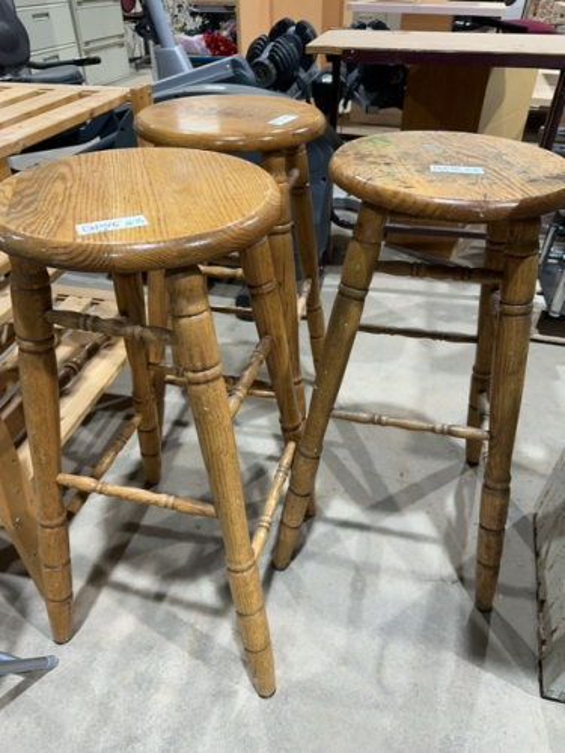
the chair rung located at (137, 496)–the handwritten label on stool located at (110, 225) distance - 43cm
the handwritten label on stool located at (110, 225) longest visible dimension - 8cm
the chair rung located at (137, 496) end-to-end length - 24cm
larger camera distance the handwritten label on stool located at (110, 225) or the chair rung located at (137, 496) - the chair rung
